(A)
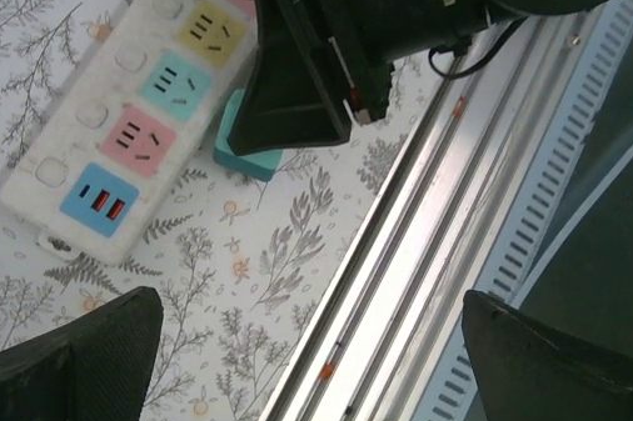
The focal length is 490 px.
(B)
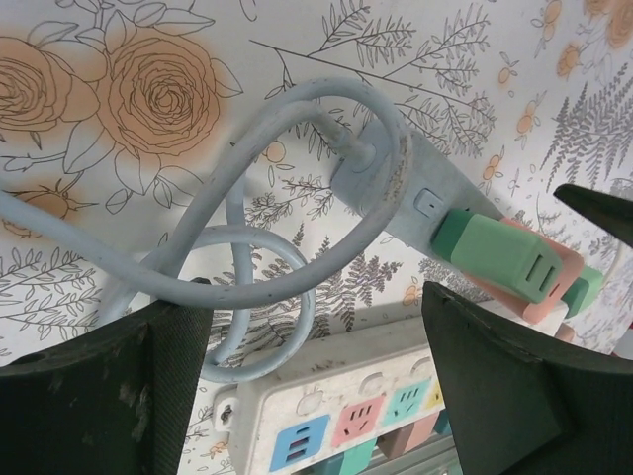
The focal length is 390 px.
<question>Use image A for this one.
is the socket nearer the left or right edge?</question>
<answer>Left.</answer>
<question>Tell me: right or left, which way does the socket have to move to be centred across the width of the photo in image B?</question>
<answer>Left.</answer>
